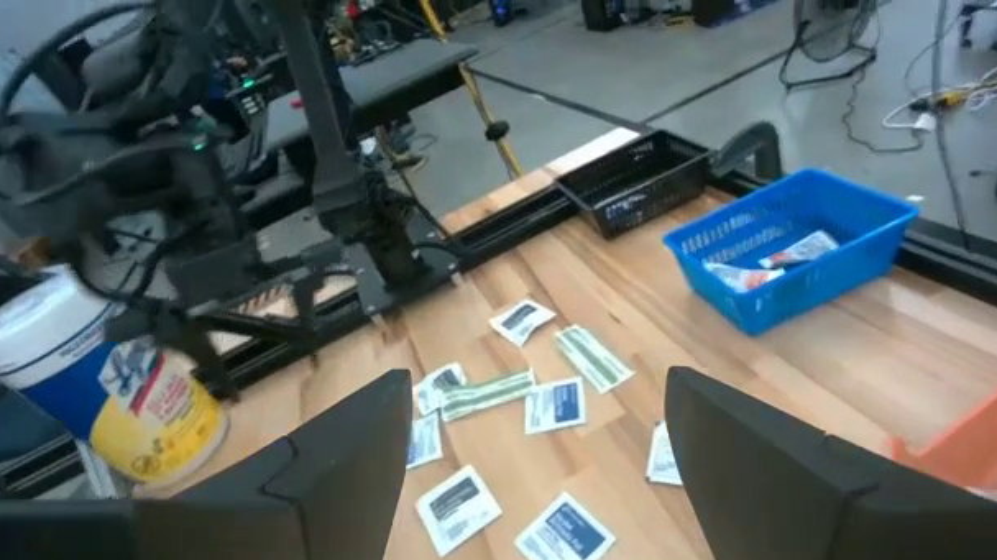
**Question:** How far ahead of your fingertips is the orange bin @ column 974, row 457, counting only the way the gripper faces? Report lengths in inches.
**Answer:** Approx. 5.2 inches

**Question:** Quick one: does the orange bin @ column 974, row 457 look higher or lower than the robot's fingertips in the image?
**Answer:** Lower

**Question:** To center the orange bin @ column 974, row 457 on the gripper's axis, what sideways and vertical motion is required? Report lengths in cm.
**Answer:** Right: 24.1 centimeters, then down: 11.9 centimeters

